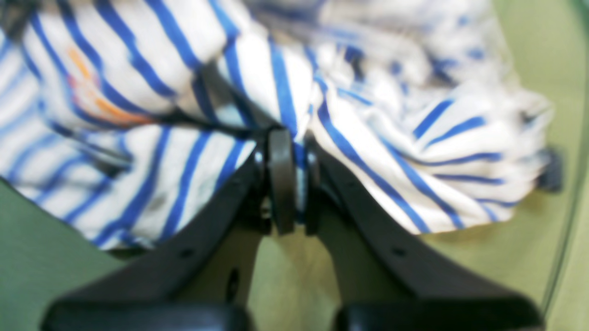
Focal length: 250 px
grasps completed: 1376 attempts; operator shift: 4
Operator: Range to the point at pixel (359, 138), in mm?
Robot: Approx. 125 millimeters
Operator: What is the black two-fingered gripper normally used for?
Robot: It is used to grasp and move objects.
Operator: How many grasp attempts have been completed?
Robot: 1376 attempts
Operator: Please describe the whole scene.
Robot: A dark two-fingered gripper reaches up from the bottom of the view and pinches a crumpled piece of white fabric with blue stripes. There is a small orange patch on the left part of the fabric. The background is a plain, blurry green and yellowish surface.
